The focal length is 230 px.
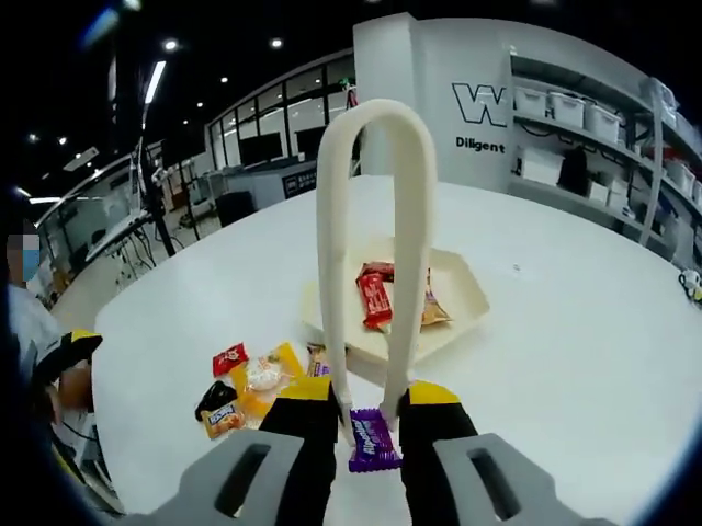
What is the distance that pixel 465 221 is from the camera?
494 mm

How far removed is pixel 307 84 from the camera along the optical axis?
2.851 metres

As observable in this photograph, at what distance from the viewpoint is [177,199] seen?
11.750 feet

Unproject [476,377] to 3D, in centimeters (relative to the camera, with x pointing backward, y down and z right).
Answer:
(-18.2, 9.7, 10.6)

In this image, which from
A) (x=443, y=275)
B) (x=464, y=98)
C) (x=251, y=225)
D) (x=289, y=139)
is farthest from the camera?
(x=289, y=139)

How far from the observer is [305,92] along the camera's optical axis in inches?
116.19

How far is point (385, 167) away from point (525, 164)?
147.4 centimetres

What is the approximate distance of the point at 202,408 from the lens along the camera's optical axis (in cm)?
15.1

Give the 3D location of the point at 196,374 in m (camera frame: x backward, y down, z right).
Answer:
(-0.192, 0.112, -0.186)

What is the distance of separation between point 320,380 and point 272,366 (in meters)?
0.118

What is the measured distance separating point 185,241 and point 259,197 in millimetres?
1705

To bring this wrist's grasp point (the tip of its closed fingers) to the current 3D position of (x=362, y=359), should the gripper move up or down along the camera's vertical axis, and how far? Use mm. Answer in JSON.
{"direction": "down", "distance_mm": 27}

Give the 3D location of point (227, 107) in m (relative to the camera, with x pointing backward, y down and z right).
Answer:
(-3.619, -3.860, -3.143)

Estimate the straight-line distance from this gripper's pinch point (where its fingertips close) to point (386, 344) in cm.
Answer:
9.4

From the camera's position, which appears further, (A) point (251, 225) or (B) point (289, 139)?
(B) point (289, 139)

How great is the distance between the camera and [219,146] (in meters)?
4.330

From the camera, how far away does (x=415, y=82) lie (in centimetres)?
173.4

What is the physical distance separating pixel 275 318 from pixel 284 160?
2.593m

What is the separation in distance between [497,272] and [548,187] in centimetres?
173.8

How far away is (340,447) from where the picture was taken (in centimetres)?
14.1

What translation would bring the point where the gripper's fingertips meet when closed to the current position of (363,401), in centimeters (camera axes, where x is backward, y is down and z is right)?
(-4.9, 5.3, -1.1)

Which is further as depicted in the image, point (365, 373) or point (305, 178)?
point (305, 178)

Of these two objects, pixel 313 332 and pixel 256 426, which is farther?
pixel 313 332

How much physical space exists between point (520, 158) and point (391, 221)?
1896mm

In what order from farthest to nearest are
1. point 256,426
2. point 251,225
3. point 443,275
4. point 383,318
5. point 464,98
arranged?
point 464,98
point 251,225
point 443,275
point 383,318
point 256,426

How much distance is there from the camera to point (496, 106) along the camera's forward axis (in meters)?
1.579

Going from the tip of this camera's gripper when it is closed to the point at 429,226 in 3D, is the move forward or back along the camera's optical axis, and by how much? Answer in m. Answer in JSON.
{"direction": "back", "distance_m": 0.075}
